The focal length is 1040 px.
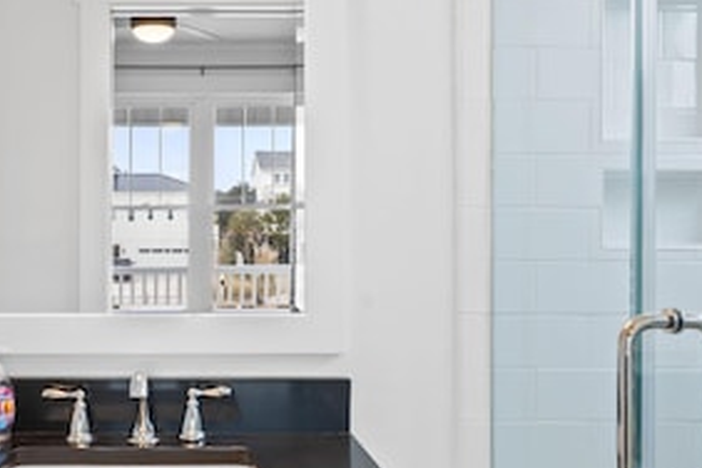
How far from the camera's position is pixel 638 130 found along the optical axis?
1464mm

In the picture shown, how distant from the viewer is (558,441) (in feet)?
5.67

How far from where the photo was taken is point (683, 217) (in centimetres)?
136

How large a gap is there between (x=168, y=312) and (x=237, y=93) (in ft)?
1.38

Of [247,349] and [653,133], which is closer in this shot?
[653,133]

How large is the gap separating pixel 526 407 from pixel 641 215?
507 mm

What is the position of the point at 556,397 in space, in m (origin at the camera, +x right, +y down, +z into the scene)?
(0.32, 0.26, 1.75)

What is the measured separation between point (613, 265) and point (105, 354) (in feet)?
2.91

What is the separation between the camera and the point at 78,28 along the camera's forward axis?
186cm

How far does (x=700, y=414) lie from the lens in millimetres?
1329

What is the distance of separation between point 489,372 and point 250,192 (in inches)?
21.8

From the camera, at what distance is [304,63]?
6.27ft

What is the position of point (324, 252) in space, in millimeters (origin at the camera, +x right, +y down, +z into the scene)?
(-51, 34, 1923)

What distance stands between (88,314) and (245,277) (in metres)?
0.30

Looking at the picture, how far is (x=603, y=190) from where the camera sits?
158 cm

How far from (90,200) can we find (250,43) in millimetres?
411

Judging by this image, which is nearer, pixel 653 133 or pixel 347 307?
pixel 653 133

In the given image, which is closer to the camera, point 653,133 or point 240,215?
point 653,133

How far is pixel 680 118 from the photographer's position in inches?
53.5

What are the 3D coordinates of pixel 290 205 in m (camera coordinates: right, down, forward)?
(-0.11, -0.05, 1.91)

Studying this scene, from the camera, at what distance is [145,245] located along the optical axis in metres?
1.87
